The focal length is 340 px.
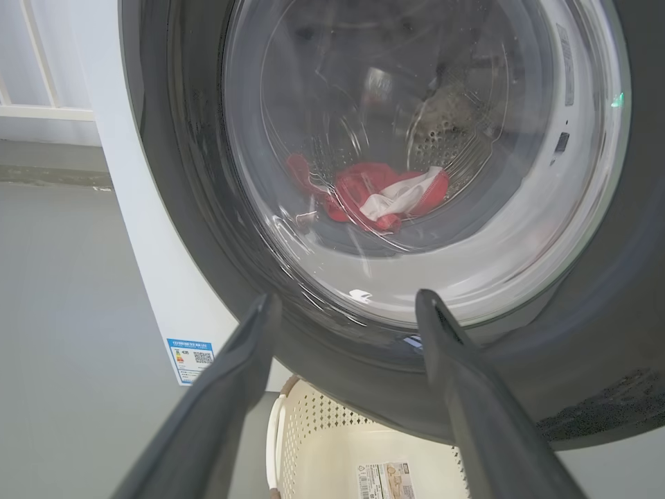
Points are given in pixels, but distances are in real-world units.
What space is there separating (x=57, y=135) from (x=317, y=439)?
1.192 metres

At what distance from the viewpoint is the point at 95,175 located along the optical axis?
101.1cm

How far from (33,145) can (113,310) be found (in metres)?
0.803

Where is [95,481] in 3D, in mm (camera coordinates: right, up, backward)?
(-300, -295, -441)

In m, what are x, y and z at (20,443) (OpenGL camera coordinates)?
(-0.425, -0.265, -0.471)

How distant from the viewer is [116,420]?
0.508 metres

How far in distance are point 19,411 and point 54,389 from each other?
47 millimetres

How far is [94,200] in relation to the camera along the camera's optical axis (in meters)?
1.022

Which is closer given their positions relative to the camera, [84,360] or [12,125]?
[84,360]

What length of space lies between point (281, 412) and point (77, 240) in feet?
2.492

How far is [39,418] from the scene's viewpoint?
1.647ft

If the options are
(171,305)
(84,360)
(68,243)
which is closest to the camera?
(171,305)

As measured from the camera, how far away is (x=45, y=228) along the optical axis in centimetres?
89.4

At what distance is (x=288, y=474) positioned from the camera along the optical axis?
16.86 inches

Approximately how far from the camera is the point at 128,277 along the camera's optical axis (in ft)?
2.498

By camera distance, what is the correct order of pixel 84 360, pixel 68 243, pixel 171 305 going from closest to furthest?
pixel 171 305 < pixel 84 360 < pixel 68 243

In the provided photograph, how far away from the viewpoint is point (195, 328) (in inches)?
18.43

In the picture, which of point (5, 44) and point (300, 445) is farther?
point (5, 44)

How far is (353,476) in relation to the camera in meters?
0.458

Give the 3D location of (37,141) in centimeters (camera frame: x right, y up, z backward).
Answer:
(-93.0, 34.0, -108.7)

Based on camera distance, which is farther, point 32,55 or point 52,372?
point 32,55

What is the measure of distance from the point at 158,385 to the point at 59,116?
3.027 feet
